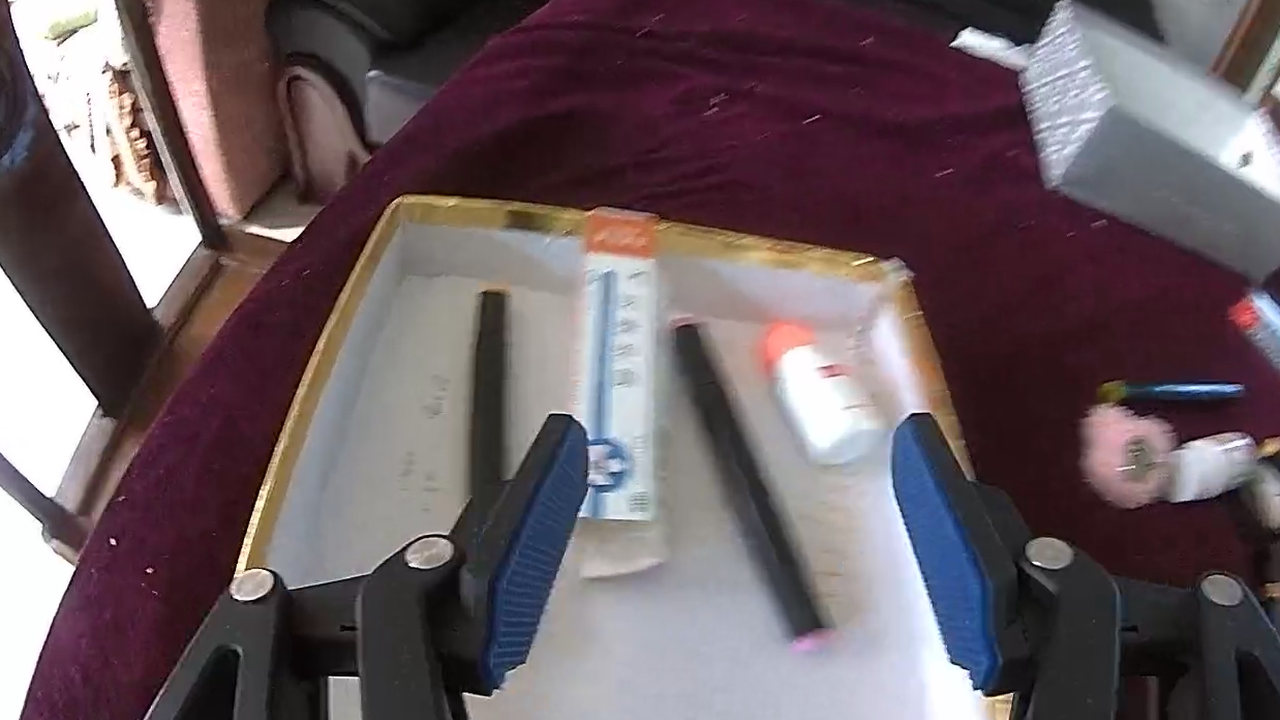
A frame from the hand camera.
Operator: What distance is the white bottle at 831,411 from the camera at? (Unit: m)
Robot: 0.251 m
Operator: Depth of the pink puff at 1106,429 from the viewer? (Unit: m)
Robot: 0.273 m
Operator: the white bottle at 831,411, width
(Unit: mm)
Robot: 30 mm
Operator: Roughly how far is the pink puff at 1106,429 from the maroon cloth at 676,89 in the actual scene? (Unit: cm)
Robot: 34.5 cm
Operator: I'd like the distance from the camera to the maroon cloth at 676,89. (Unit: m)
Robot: 0.430 m
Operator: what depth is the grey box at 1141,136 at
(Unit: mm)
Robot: 410 mm
